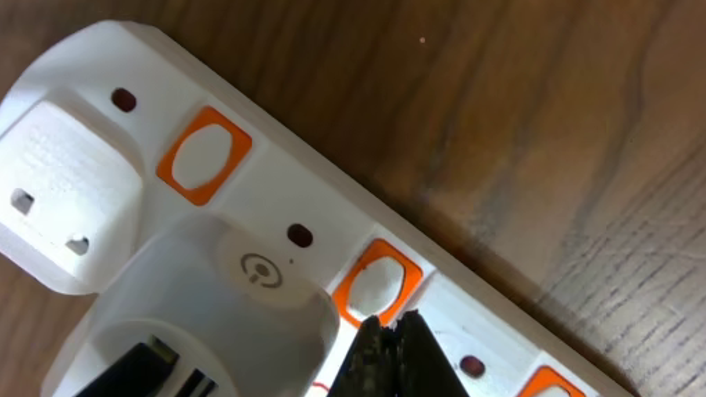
Q1. How far away from the viewer does the point at x=503, y=230 sit?
A1. 12.7 cm.

Q2. how far the point at x=662, y=190 from the point at x=320, y=140
A2. 9.5 cm.

Q3. Let me know the depth of the point at x=497, y=385.
A3. 11.5 cm.

Q4. I want to know how far the point at x=330, y=50 is from the camera.
A4. 12.5 cm.

Q5. Please verify whether the lens is less than 9.8 cm from the point at x=320, y=140.
A5. Nope.

Q6. How far would I have to move to get from the point at x=497, y=385 to the point at x=503, y=230 in a straight line?
A6. 4.2 cm.

